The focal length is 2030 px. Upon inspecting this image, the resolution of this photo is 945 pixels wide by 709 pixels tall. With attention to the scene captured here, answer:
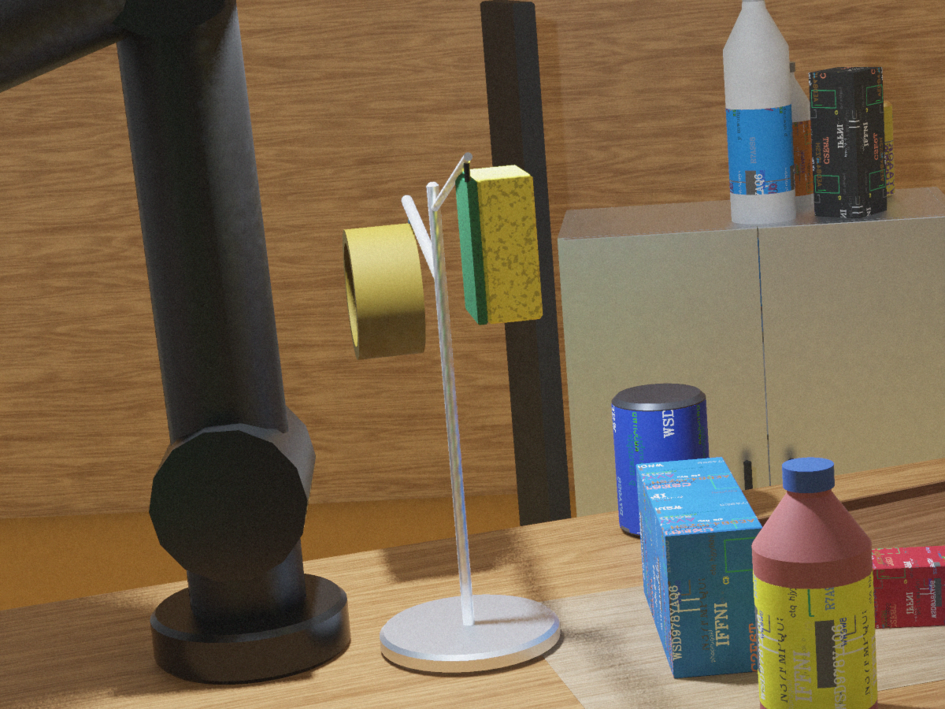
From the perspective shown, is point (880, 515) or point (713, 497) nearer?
point (713, 497)

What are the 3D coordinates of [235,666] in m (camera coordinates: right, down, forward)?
(-0.157, 0.207, 1.346)

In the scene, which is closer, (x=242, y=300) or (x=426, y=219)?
(x=242, y=300)

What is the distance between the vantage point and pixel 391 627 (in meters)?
1.395

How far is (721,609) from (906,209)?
1.579 m

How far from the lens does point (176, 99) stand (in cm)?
129.4

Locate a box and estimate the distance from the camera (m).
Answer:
(698, 565), 1.284 m

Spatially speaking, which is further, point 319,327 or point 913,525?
point 319,327

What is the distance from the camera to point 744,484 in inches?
109.81

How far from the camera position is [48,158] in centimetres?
413.2

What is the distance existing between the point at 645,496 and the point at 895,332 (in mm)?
1411

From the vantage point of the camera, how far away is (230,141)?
131.1cm

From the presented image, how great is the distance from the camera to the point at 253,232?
1.334m

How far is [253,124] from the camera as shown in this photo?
4.077 meters

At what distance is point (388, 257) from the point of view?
143.9 centimetres

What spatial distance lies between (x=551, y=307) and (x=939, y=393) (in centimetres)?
92.4

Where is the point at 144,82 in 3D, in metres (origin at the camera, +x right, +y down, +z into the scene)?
(-0.210, -0.174, 1.296)

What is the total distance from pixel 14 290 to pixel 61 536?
1.705ft
